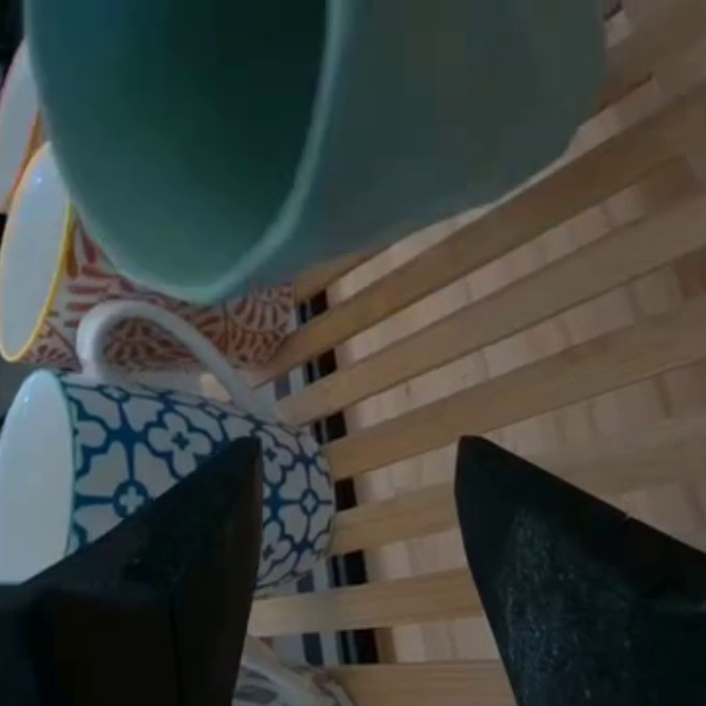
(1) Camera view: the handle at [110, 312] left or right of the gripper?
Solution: Left.
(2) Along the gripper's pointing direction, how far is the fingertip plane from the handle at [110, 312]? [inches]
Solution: 3.9 inches.
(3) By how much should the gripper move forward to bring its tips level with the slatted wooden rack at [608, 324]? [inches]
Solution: 2.8 inches.
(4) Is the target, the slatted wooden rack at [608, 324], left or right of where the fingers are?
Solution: Right.
